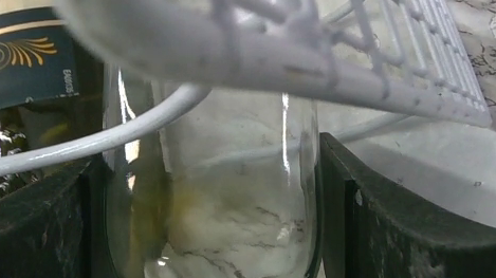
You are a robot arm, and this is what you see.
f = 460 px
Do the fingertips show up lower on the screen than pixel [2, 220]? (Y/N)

N

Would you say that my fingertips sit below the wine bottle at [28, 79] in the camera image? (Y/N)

Y

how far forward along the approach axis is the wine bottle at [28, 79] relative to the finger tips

0.6 in

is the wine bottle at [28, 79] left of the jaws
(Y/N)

Y

